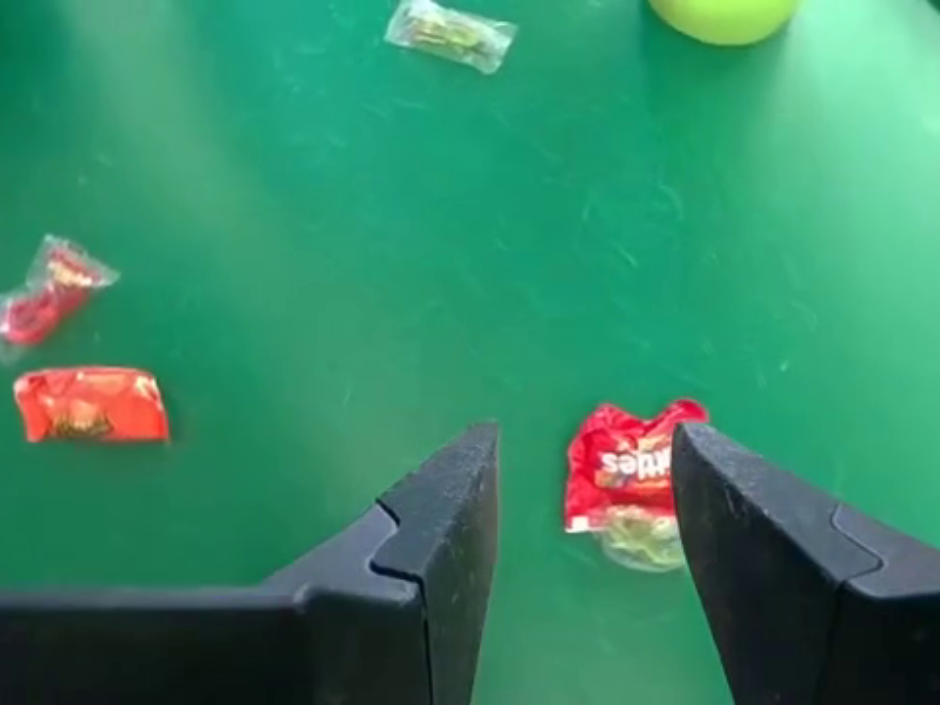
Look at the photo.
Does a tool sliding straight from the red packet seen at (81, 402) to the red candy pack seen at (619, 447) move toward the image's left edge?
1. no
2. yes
1.
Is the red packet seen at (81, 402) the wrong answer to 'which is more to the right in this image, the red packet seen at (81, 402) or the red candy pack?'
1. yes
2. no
1.
